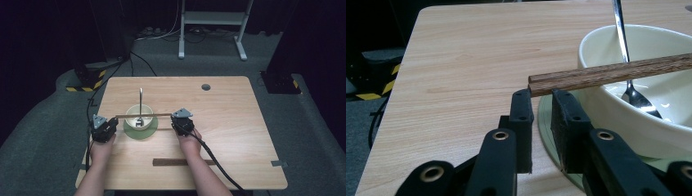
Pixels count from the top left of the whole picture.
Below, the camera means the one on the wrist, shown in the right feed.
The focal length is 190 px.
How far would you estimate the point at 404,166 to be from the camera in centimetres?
15.1

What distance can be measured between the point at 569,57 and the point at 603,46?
83 mm

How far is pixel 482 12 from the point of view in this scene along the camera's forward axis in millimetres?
348

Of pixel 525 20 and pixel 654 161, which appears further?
pixel 525 20

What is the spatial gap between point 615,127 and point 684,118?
4.14 inches

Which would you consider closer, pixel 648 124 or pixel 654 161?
pixel 648 124

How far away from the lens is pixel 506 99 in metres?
0.20

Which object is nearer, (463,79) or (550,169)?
(550,169)

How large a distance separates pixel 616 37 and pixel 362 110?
1.19 m

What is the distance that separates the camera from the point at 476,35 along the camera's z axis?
0.29 metres

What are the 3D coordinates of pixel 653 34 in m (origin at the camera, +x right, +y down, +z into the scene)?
(0.124, -0.059, 0.175)

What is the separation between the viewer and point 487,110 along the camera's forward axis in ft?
0.63

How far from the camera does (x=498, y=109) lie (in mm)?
194

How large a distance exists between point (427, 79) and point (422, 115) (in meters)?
0.05

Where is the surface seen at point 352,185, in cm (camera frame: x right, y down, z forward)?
(-62.4, 33.0, 73.7)

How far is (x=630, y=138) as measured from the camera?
0.370 ft

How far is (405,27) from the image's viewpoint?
1098 millimetres

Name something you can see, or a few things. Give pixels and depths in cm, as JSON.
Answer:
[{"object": "chopsticks", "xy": [621, 70], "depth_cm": 10.4}]
